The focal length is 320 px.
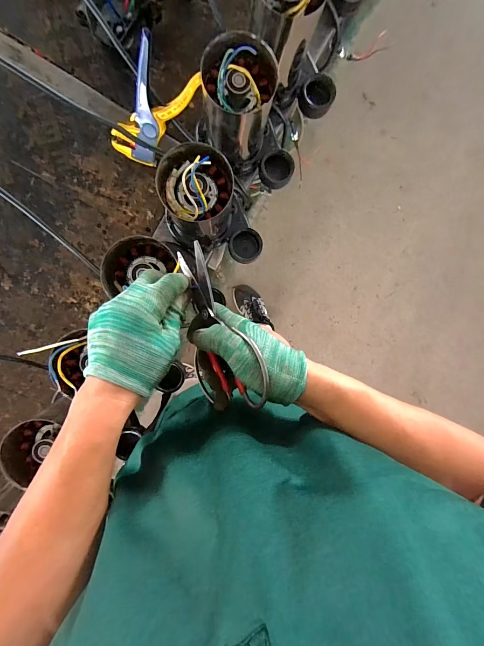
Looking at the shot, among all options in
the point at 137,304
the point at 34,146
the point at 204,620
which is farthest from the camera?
the point at 34,146

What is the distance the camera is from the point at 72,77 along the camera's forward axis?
0.511 m

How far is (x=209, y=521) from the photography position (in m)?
0.231

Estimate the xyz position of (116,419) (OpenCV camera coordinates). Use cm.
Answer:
(-11.7, 9.0, 29.6)

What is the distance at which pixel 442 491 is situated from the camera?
23.1 cm

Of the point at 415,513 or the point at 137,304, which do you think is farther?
the point at 137,304

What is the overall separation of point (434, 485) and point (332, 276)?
3.980ft

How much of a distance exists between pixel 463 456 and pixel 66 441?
36.9 centimetres

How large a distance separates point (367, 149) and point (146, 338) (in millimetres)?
1416

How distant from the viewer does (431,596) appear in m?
0.160

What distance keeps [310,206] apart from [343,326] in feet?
1.754

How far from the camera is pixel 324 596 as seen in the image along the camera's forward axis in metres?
0.165

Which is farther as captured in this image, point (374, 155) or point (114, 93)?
point (374, 155)

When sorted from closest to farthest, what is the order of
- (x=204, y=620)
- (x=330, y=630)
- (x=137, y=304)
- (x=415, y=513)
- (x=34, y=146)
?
(x=330, y=630) → (x=204, y=620) → (x=415, y=513) → (x=137, y=304) → (x=34, y=146)

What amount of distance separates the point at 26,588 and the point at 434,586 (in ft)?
0.991

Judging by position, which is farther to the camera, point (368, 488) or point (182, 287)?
point (182, 287)

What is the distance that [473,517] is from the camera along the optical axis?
21.0cm

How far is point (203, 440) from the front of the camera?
1.048ft

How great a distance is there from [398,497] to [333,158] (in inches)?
54.73

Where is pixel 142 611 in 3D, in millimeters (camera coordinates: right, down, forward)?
(-60, 175, 193)

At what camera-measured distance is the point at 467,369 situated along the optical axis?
146.8cm

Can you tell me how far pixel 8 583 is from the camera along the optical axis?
0.256 meters

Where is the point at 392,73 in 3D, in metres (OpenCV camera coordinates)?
(0.614, -1.022, 1.299)
